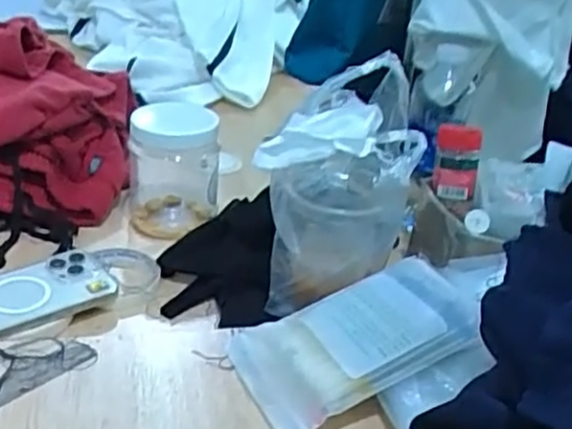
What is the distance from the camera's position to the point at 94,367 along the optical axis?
0.515 m

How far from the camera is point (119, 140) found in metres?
0.799

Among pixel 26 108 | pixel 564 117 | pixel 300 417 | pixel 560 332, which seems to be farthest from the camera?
pixel 564 117

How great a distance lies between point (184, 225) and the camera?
0.768 meters

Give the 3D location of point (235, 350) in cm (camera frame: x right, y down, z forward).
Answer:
(-3.9, 10.4, 54.1)

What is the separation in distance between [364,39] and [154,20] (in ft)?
1.540

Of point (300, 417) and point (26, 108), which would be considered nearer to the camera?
point (300, 417)

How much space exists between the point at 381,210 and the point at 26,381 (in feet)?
0.976

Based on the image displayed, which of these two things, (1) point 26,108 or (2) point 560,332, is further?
(1) point 26,108

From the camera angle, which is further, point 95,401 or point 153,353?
point 153,353

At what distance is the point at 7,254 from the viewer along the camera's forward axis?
27.64 inches

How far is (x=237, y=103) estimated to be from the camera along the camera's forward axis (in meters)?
1.121

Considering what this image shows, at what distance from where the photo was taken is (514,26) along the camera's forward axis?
2.425 ft

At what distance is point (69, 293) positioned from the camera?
62.2cm

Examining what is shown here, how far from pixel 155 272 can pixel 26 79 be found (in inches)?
10.25

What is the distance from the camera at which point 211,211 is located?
78.1 cm

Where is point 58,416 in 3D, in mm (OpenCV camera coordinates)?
(-152, 135, 473)

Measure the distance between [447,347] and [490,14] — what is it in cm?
38.1

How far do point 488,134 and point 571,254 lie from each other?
1.477 feet

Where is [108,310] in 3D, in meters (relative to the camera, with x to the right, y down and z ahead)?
(-0.159, 0.087, 0.636)

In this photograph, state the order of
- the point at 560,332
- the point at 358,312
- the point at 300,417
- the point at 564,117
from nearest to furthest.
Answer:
the point at 560,332
the point at 300,417
the point at 358,312
the point at 564,117

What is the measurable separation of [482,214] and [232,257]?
0.232 meters

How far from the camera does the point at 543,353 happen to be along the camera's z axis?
1.186ft
